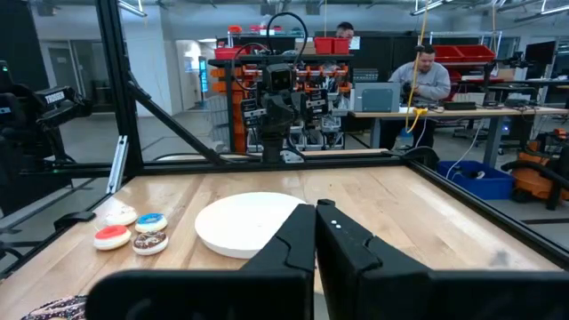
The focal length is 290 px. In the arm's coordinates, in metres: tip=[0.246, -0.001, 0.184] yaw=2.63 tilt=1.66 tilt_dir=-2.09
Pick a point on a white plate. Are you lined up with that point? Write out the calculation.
White plate: pixel (240, 221)
Spot straight below the gripper: below the image
Error right in the image ≈ -0.092 m
Error up in the image ≈ 0.342 m
Image right, in the arm's axes = (cos(yaw), sin(yaw)) = (cos(2.63), sin(2.63)) = (-0.872, 0.490)
Image up, in the arm's axes = (-sin(yaw), cos(yaw)) = (-0.490, -0.872)
Move = error right × image right + error up × image up = -0.092 × (-0.872, 0.490) + 0.342 × (-0.490, -0.872) = (-0.087, -0.343) m
New position = tip + move = (0.246, -0.001) + (-0.087, -0.343) = (0.159, -0.344) m
Length of the move = √((-0.087)² + (-0.343)²) = 0.354 m
Lined up (within 0.02 m)? 0.354 ≥ 0.02, so no
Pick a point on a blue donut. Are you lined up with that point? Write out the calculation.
Blue donut: pixel (151, 218)
Spot straight below the gripper: below the image
Error right in the image ≈ -0.237 m
Error up in the image ≈ 0.332 m
Image right, in the arm's axes = (cos(yaw), sin(yaw)) = (cos(2.63), sin(2.63)) = (-0.872, 0.490)
Image up, in the arm's axes = (-sin(yaw), cos(yaw)) = (-0.490, -0.872)
Move = error right × image right + error up × image up = -0.237 × (-0.872, 0.490) + 0.332 × (-0.490, -0.872) = (0.044, -0.406) m
New position = tip + move = (0.246, -0.001) + (0.044, -0.406) = (0.290, -0.407) m
Length of the move = √(0.044² + (-0.406)²) = 0.408 m
Lined up (within 0.02 m)? 0.408 ≥ 0.02, so no
